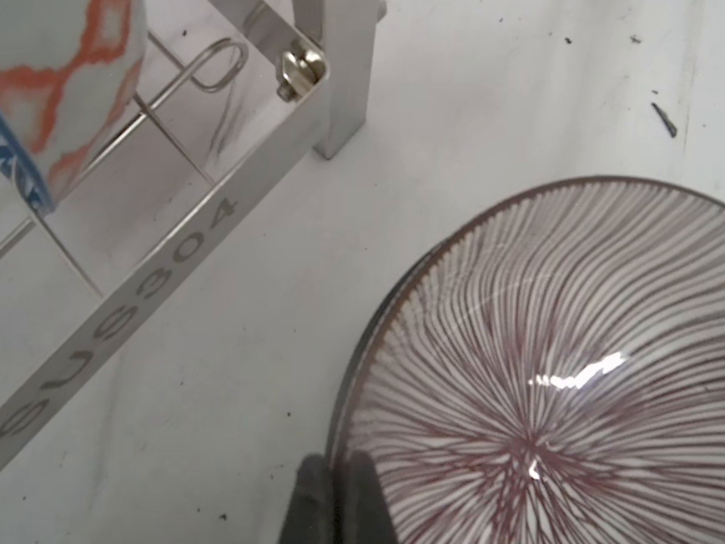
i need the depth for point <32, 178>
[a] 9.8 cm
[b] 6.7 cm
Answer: a
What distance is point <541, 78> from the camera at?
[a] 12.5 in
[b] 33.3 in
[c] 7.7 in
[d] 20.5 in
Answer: c
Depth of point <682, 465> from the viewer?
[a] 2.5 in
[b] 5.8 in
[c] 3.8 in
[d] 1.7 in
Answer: b
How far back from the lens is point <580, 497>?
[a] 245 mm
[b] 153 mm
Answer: b
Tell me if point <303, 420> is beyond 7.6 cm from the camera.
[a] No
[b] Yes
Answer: b
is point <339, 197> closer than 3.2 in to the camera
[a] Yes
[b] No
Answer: b
